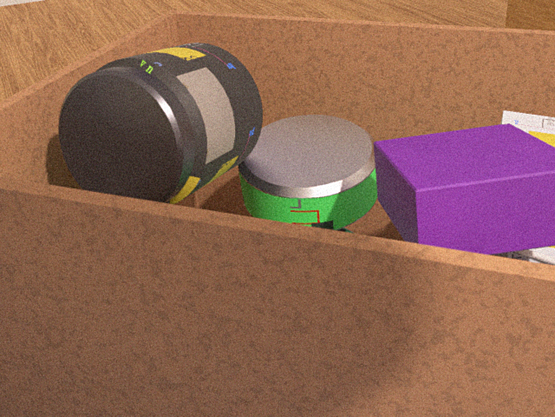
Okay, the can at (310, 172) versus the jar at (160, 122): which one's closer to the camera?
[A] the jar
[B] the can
A
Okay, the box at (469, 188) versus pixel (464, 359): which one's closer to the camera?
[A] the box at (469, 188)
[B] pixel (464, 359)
B
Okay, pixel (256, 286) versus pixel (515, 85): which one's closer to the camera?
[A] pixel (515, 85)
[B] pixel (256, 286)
B
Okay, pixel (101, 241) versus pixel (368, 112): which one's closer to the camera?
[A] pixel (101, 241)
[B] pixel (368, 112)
A
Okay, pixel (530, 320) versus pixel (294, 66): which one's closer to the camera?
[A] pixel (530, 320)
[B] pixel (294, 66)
A
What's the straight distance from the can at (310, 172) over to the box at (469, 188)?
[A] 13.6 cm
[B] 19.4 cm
A
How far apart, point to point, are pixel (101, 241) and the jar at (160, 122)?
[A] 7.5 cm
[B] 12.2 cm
A
